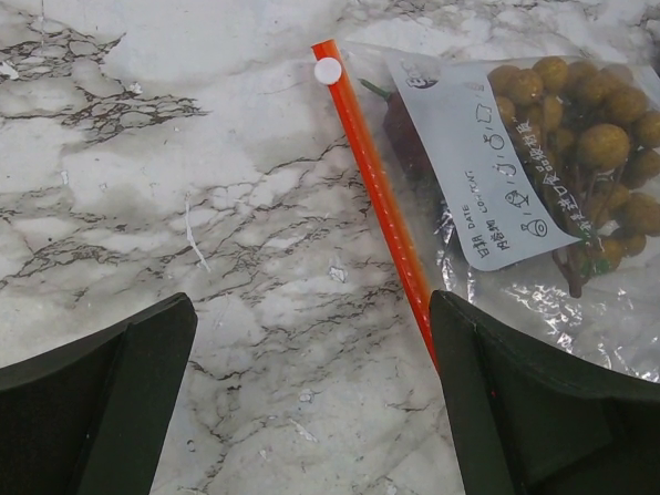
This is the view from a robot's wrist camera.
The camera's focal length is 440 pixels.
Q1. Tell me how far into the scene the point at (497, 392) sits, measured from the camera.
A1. The depth of the point at (497, 392) is 9.2 centimetres.

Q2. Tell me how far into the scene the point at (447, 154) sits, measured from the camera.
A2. The depth of the point at (447, 154) is 22.9 centimetres.

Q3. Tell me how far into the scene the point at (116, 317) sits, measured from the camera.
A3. The depth of the point at (116, 317) is 20.4 centimetres.

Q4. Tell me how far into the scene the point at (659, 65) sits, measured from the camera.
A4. The depth of the point at (659, 65) is 42.4 centimetres.

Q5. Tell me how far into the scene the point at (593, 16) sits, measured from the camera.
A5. The depth of the point at (593, 16) is 39.8 centimetres.

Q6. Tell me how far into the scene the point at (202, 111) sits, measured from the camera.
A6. The depth of the point at (202, 111) is 23.8 centimetres.

